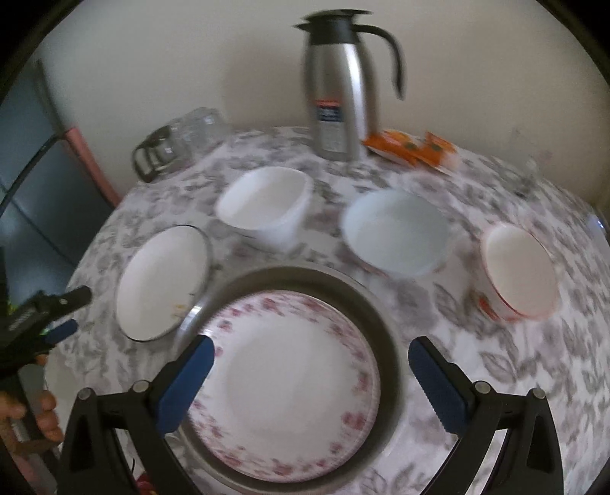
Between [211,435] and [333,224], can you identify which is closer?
[211,435]

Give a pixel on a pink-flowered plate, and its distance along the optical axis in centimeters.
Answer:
[294, 384], 20.6 centimeters

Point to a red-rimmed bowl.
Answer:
[519, 270]

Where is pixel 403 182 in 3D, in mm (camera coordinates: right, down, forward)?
(148, -135, 331)

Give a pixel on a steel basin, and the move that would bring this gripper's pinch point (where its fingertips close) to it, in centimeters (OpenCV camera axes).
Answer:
(385,338), offset (6.5, 2.5, 6.0)

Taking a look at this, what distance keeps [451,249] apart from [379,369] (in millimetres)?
180

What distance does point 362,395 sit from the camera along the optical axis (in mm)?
173

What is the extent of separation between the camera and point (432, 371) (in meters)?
0.08

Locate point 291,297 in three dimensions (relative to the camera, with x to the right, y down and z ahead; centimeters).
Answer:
(-1.8, 2.9, 22.5)

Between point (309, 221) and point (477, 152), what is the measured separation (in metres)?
0.45

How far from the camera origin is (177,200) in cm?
40.8

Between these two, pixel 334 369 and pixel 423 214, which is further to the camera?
pixel 423 214

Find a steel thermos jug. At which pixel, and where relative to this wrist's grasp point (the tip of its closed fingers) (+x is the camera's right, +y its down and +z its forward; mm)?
[339, 91], offset (44, -304, 148)

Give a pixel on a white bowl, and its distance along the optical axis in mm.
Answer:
(267, 206), 331 mm

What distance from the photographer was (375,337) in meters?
0.20

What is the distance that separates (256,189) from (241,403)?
270 millimetres

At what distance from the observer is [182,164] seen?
46.6 cm

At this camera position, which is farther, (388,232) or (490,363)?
(388,232)

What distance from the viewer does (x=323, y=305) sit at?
213mm

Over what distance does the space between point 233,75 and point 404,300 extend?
2.066 ft

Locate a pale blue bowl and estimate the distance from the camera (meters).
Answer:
(396, 232), 0.261 meters

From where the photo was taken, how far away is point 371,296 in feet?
0.69

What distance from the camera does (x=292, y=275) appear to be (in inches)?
9.47
